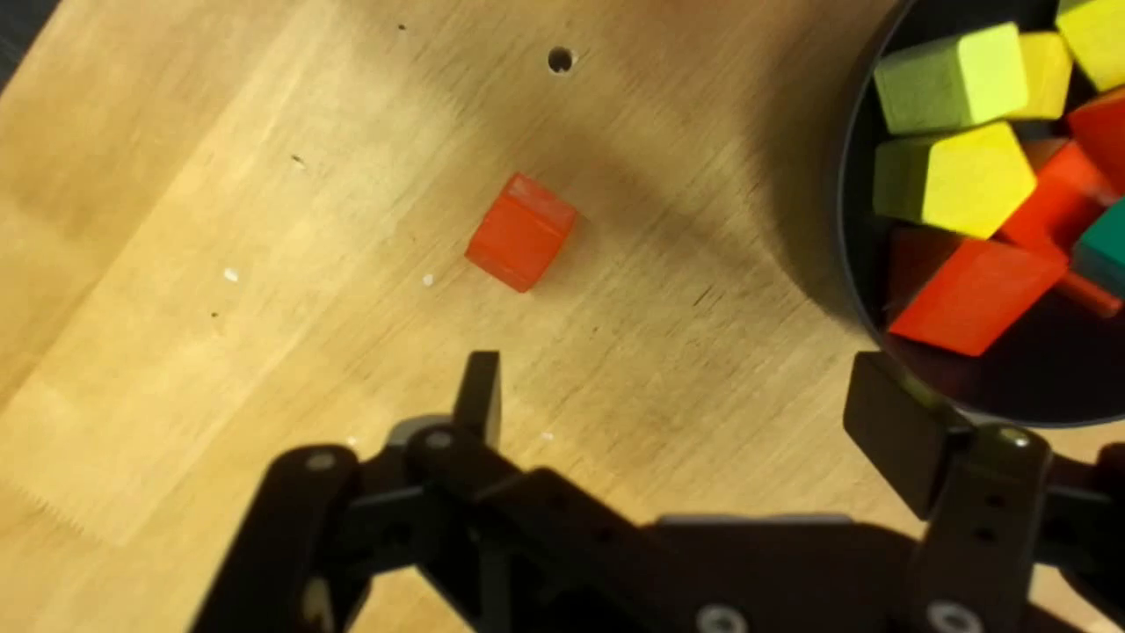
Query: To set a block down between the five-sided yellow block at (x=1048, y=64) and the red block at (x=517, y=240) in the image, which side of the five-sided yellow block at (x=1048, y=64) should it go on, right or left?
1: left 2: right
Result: 1
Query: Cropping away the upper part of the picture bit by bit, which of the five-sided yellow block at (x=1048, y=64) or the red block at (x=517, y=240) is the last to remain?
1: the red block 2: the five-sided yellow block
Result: 1
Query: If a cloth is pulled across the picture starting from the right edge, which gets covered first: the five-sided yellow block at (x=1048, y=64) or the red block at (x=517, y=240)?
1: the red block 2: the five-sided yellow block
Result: 2
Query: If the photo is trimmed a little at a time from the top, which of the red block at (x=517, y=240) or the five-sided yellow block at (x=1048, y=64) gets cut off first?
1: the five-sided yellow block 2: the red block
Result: 1
